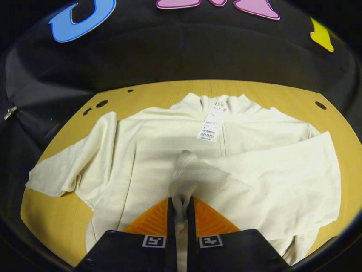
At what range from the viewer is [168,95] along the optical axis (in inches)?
16.10

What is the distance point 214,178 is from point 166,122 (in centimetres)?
17.2

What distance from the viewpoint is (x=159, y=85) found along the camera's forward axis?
480 millimetres

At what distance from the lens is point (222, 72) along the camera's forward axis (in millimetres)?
436

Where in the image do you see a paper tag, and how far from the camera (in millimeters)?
(210, 124), 278 millimeters

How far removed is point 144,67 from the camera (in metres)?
0.428

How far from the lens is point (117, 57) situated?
0.374m

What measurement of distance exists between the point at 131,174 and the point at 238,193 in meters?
0.168

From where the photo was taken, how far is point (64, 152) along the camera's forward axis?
25.1 centimetres

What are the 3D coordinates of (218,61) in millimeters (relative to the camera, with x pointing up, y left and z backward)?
(288, -128, -392)

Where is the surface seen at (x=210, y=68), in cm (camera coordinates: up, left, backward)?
(27.2, -10.5, -42.1)

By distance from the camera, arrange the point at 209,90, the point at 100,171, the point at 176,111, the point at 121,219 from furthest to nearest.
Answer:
the point at 209,90 > the point at 176,111 > the point at 100,171 > the point at 121,219

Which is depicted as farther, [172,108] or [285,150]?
[172,108]

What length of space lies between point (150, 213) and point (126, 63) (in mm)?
513

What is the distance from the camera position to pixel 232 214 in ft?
0.440

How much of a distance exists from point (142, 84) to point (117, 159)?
404mm

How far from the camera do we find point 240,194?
15.4 centimetres

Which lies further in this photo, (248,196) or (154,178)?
(154,178)
